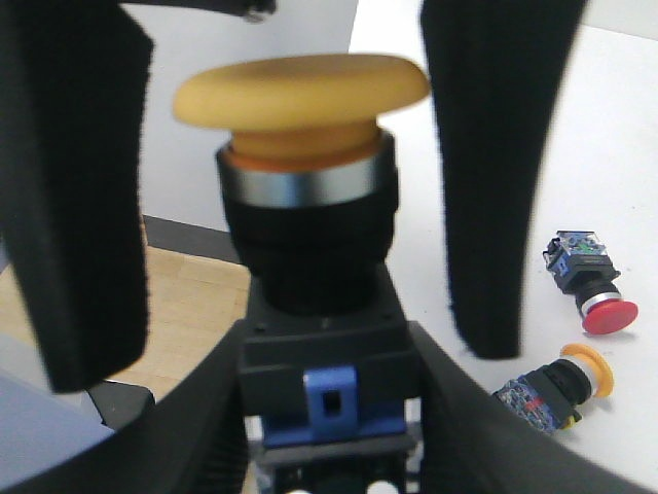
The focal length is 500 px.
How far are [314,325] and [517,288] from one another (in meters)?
0.031

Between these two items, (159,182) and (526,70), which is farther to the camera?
(159,182)

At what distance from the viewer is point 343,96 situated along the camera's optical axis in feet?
0.225

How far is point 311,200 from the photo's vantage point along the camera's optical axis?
0.073 m

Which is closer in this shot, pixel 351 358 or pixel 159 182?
pixel 351 358

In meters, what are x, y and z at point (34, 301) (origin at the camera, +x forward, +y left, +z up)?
(0.072, 0.041, -0.009)

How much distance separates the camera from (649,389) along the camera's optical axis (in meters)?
0.358

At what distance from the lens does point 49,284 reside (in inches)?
2.78

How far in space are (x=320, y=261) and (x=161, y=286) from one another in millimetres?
1207

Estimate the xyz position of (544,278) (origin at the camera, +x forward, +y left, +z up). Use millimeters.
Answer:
(407, -175, -35)

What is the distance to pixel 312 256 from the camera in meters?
0.078

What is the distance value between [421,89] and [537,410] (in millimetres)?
286

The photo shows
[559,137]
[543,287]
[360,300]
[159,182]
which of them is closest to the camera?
[360,300]

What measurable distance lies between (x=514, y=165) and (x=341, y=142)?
0.078 feet

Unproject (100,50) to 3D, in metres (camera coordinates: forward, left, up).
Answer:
(0.068, 0.030, 0.024)

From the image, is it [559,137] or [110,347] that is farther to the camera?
[559,137]

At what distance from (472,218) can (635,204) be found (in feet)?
1.591

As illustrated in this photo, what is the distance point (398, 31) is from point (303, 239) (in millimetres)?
592

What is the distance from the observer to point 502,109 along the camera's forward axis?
6.7 centimetres

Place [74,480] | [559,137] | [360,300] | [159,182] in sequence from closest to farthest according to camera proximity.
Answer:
1. [74,480]
2. [360,300]
3. [559,137]
4. [159,182]

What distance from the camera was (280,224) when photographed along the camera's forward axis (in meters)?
0.075

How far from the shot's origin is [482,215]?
2.75 inches

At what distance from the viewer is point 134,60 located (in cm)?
7.3
